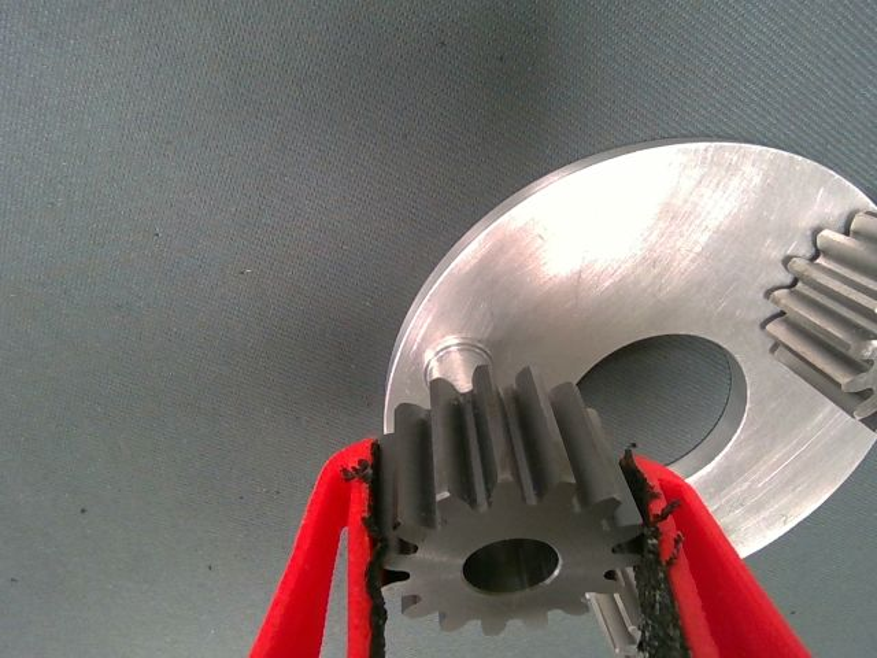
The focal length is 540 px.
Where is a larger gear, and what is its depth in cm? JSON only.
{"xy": [510, 517], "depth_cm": 7.5}
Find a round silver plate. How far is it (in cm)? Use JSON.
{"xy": [632, 246], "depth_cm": 11.6}
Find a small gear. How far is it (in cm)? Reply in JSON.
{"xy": [824, 332], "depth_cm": 11.4}
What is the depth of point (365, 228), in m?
0.120
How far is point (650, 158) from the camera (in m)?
0.108
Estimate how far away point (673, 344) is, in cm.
13.6
